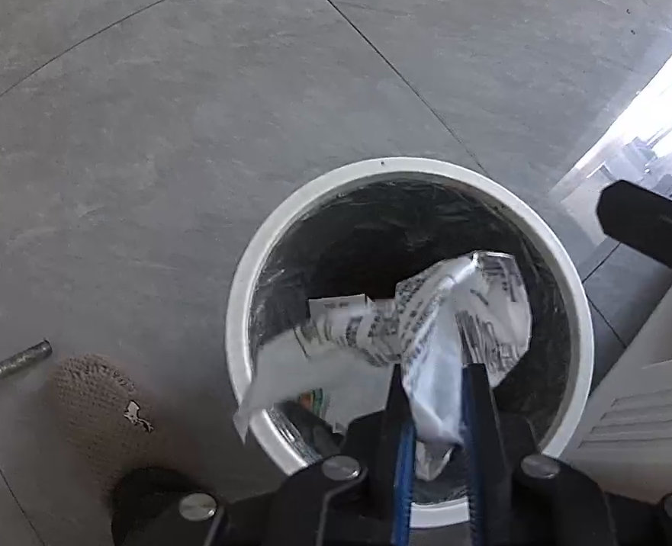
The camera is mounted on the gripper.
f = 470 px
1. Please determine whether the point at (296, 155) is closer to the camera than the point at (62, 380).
nope
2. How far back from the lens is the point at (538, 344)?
approximately 33.3 centimetres
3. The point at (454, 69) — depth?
approximately 70.0 centimetres
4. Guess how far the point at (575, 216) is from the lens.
approximately 63.8 centimetres
